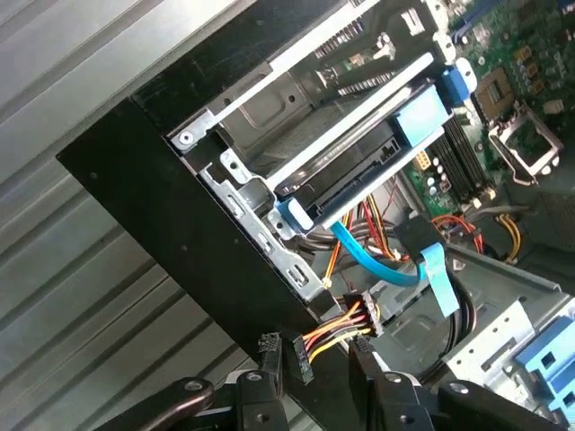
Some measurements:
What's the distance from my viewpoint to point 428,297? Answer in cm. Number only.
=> 37.0
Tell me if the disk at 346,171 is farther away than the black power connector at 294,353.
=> Yes
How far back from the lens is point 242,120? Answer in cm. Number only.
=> 30.9
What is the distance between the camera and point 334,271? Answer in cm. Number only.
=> 35.3
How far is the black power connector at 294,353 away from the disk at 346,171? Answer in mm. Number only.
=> 91
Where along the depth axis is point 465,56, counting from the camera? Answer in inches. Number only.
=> 13.2
